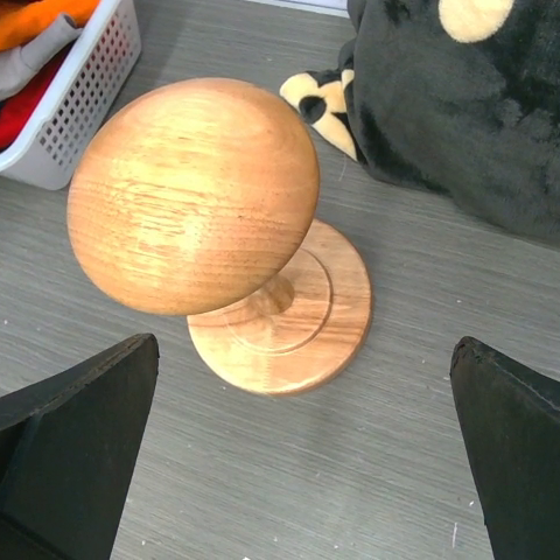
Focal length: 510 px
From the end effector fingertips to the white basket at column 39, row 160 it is forty centimetres.
